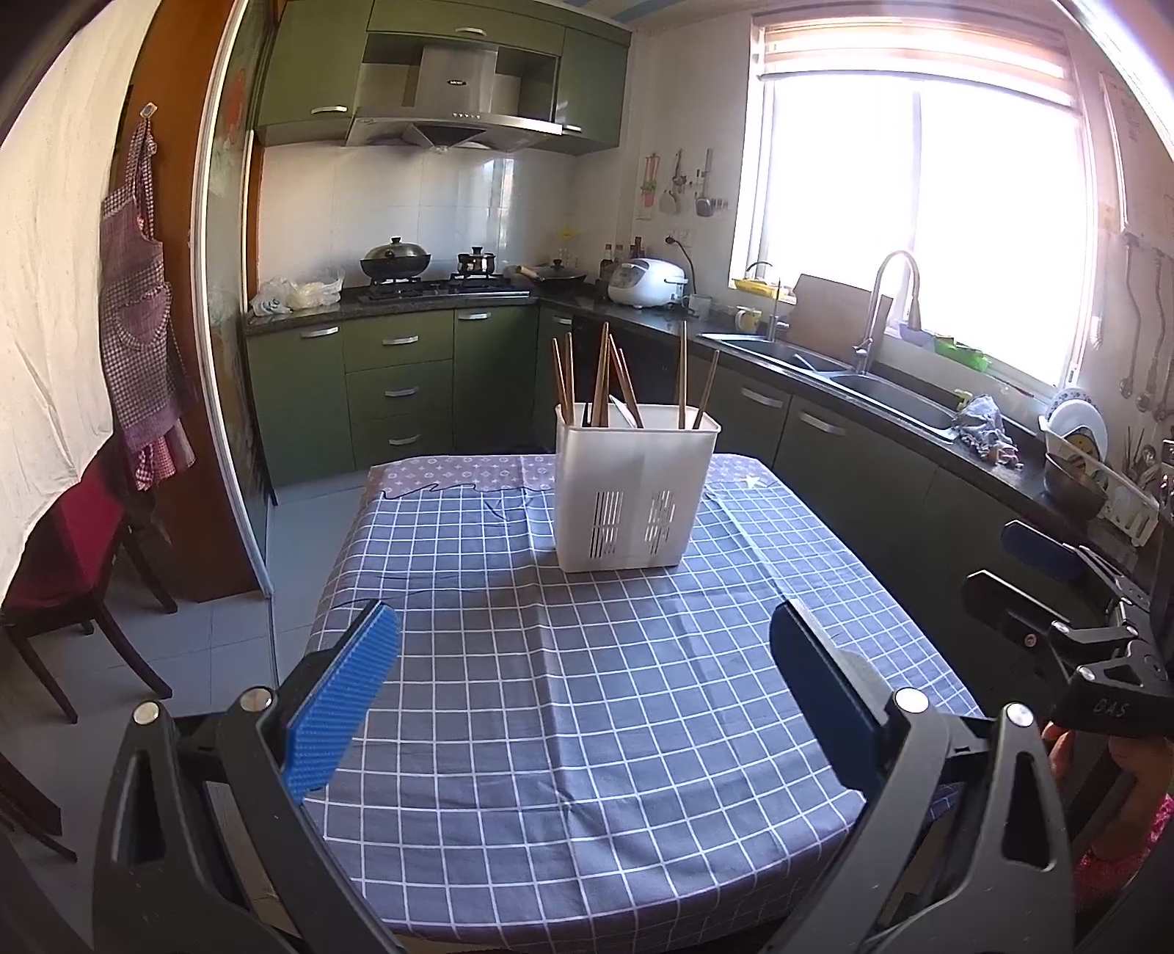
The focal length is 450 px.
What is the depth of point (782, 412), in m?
1.028
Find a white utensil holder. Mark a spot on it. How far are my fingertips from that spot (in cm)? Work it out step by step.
Where the fingertips would meet: at (582, 598), depth ≈ 13.1 cm
White utensil holder: at (635, 492), depth ≈ 40.7 cm
Ahead = object depth - fingertip depth = 40.7 - 13.1 = 27.6 cm
Right of the fingertips ≈ 4.7 cm
Down from the fingertips ≈ -2.4 cm
Straight-line distance = √(ahead² + right² + down²) = √(27.6² + 4.7² + (-2.4)²) = 28.1 cm
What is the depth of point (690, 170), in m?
1.654
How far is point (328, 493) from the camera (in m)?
1.761
